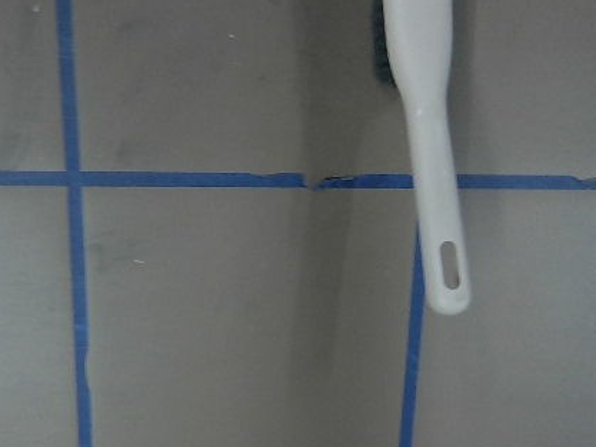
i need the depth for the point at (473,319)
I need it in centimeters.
The camera is 49.0 centimeters from the point at (473,319).

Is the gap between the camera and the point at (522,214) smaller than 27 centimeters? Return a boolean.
False

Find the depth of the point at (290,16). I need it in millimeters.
431 millimeters.

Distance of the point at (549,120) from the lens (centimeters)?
Around 47.0 centimeters.

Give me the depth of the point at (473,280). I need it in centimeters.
The point at (473,280) sits about 48.4 centimeters away.

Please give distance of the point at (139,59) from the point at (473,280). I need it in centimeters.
approx 27.6 centimeters

